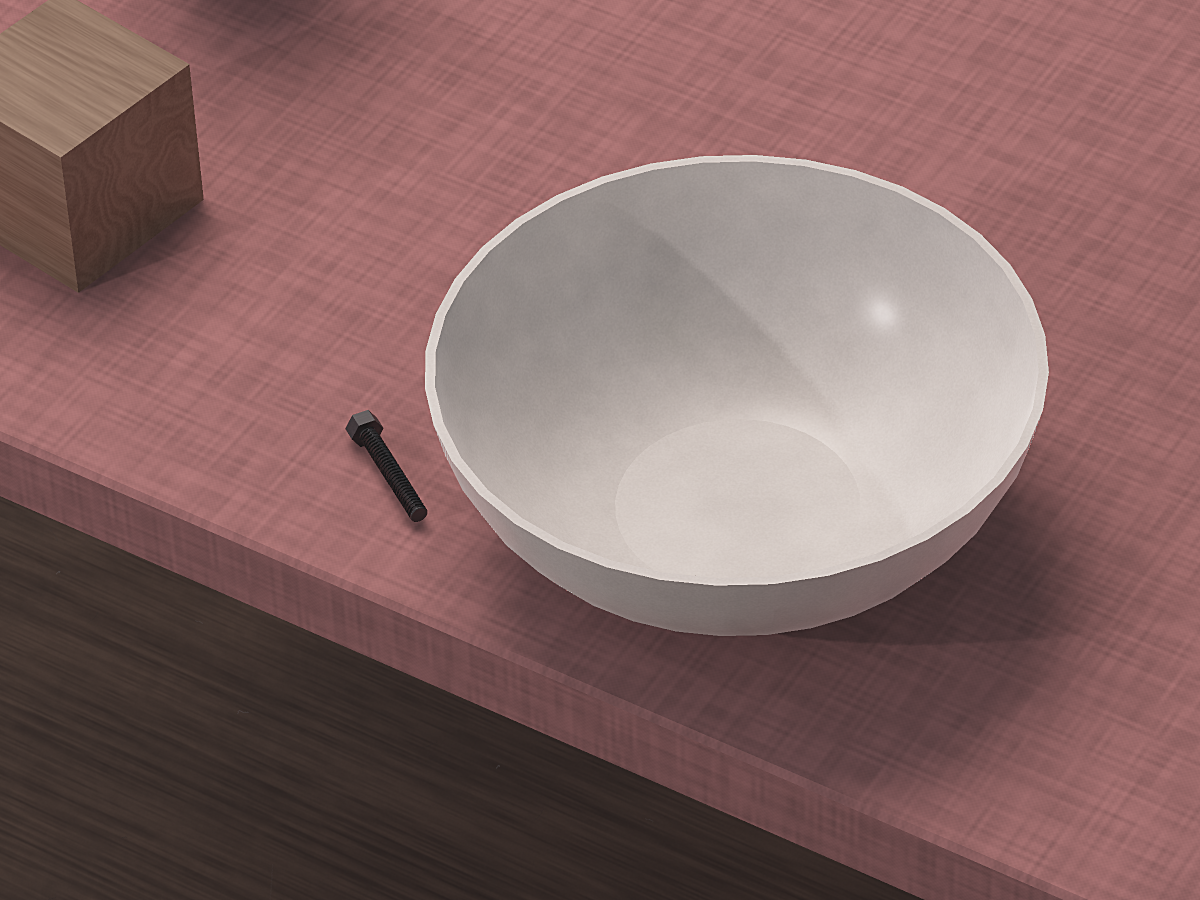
Q1. Estimate the camera's range to the bowl at (736, 390). Round it. Write numbers in words.
A1. one hundred sixty-five centimetres

Q2. need distance the bolt at (395, 477) to the bowl at (736, 390)
Round it. Write numbers in words.
A2. eleven centimetres

Q3. Who is nearer to the camera, pixel (656, 582) or pixel (973, 45)?
A3. pixel (656, 582)

Q4. Please report the distance between the lens and pixel (323, 796). Round it. Write numbers in words.
A4. two hundred forty-four centimetres

Q5. Depth reading at the bolt at (395, 477)? Round it. Write numbers in words.
A5. one hundred sixty-two centimetres

Q6. From the camera, how far is pixel (649, 351)? Round it. Write numbers in words.
A6. one hundred sixty-five centimetres

Q7. Tell me how far into the scene pixel (157, 64) sits, measured from the camera. Round it. Write numbers in words.
A7. one hundred sixty-nine centimetres

Q8. Between pixel (157, 64) and pixel (656, 582), how far is it? Round it. Write numbers in words.
A8. twenty-eight centimetres

